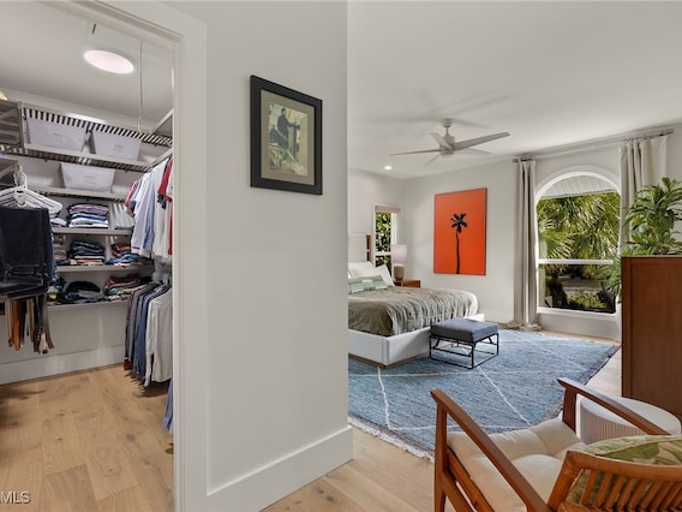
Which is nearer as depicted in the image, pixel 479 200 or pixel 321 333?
pixel 321 333

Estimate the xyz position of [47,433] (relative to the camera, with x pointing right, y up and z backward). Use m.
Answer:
(-1.88, -1.14, -2.26)

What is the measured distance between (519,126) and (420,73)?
1.99 meters

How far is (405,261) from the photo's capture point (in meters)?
6.95

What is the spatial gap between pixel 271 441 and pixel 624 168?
5.38m

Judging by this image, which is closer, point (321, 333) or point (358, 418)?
point (321, 333)

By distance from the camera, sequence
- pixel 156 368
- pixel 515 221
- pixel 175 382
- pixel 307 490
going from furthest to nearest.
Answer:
1. pixel 515 221
2. pixel 156 368
3. pixel 307 490
4. pixel 175 382

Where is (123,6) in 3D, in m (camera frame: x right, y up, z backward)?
(-0.80, 0.91, -1.29)

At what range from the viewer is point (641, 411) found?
1.88m

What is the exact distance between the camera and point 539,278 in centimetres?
582

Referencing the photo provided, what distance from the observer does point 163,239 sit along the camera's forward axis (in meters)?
2.42

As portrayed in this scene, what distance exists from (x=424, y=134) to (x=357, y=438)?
3.79 m

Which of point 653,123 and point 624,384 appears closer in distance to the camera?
point 624,384

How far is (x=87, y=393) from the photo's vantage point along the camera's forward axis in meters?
2.89

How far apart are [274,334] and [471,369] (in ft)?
8.44

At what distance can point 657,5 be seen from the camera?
2.31 meters

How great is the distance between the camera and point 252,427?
1.66 meters

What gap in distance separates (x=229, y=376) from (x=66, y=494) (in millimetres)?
1033

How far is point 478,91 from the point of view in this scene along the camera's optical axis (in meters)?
3.50

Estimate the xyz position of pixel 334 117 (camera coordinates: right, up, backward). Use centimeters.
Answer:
(-4, 77, -202)

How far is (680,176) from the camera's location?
14.7ft

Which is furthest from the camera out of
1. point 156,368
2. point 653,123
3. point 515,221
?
point 515,221

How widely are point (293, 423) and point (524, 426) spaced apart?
1654mm
